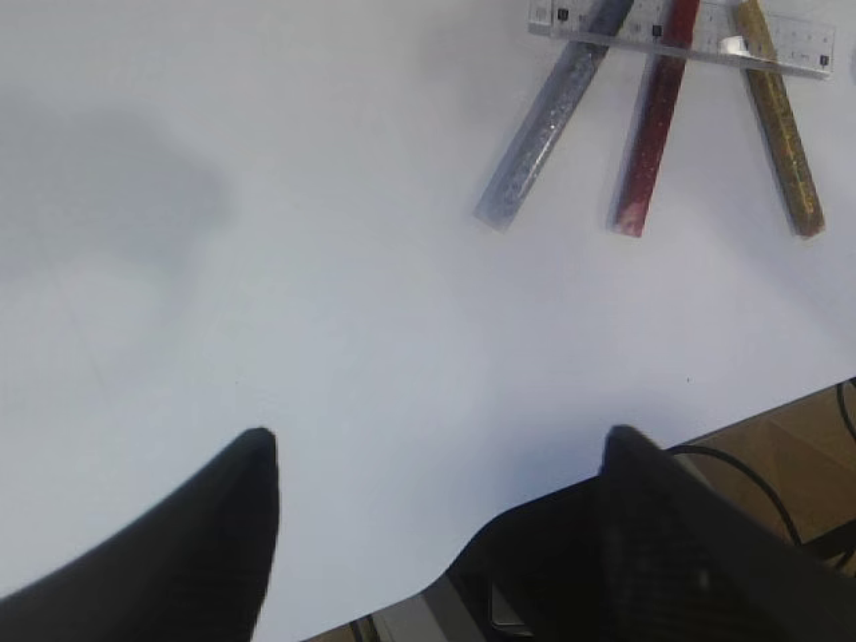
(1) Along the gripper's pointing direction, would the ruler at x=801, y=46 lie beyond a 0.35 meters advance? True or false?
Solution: false
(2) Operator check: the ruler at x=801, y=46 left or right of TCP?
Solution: right
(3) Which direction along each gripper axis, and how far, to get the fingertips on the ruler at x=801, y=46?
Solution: right: 0.192 meters, up: 0.072 meters, forward: 0.273 meters
